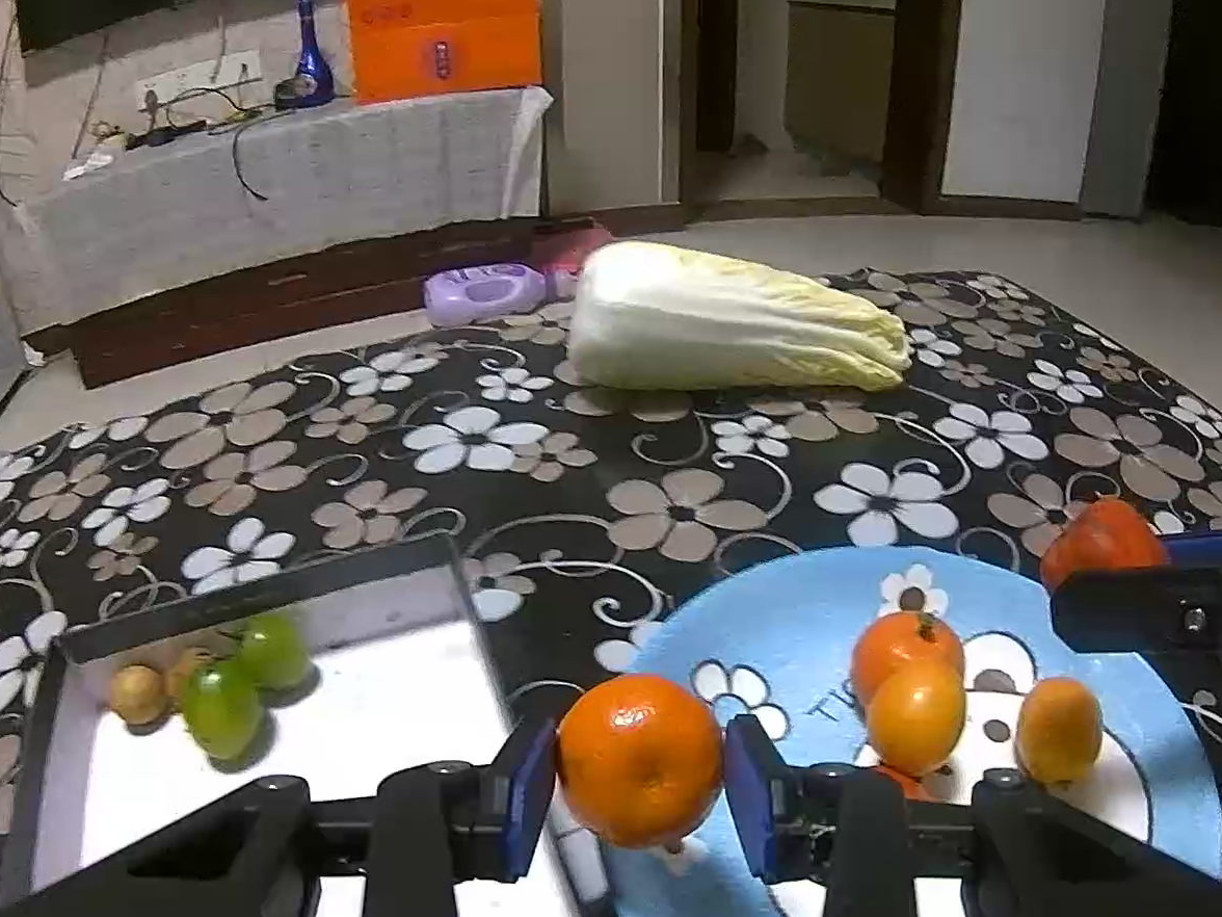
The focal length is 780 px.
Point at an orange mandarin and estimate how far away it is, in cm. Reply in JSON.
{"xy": [641, 760], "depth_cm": 15.2}
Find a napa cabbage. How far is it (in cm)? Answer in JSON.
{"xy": [727, 332], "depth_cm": 41.3}
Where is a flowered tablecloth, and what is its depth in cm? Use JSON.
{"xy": [904, 493], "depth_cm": 37.6}
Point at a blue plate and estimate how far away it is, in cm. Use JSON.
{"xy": [748, 618], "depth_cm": 27.5}
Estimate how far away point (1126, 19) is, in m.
2.10
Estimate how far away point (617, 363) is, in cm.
41.9
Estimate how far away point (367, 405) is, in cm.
44.7
